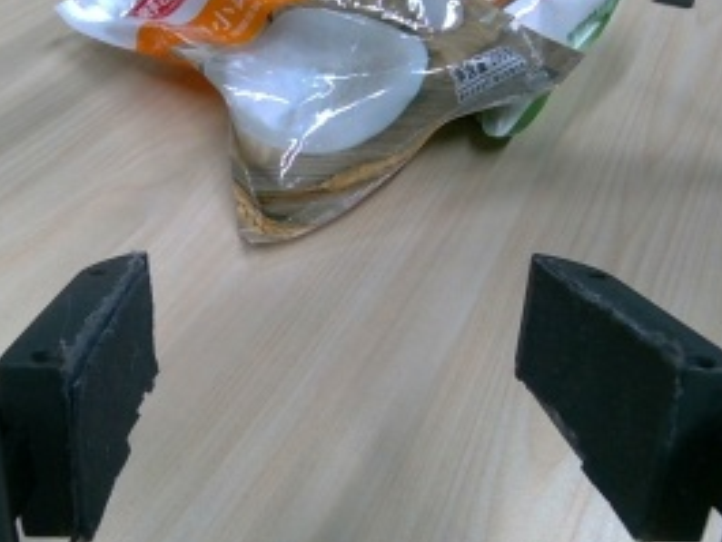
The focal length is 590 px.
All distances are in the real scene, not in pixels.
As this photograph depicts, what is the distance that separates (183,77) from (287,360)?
172mm

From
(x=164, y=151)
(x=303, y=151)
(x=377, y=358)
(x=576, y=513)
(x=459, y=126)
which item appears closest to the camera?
(x=576, y=513)

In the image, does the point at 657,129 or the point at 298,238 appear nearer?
the point at 298,238

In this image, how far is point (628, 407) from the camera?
83 mm

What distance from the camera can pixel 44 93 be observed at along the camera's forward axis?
0.27 m

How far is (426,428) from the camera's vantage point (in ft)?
0.60

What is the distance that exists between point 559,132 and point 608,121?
0.086 feet

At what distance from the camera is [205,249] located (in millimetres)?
218

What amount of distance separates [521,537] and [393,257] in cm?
10.1

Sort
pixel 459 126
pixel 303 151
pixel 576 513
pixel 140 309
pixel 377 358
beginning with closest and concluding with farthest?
pixel 140 309 < pixel 576 513 < pixel 377 358 < pixel 303 151 < pixel 459 126

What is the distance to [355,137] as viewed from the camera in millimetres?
227

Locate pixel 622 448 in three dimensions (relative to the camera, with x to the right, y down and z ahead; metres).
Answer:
(0.034, 0.023, 0.084)

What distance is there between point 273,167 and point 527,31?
0.12 m

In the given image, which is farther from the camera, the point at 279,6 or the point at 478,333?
the point at 279,6

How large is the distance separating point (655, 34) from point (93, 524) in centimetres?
37.3

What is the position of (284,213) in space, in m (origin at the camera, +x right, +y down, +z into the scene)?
(-0.029, -0.022, 0.223)

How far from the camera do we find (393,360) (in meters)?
0.20

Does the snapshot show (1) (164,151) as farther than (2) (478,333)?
Yes

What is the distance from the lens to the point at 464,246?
230 millimetres

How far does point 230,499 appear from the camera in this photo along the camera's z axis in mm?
162

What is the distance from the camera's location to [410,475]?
172 mm

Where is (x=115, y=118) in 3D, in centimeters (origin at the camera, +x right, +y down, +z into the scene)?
(-11.5, -7.2, 26.3)

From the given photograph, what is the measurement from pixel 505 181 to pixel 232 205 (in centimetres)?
11.4
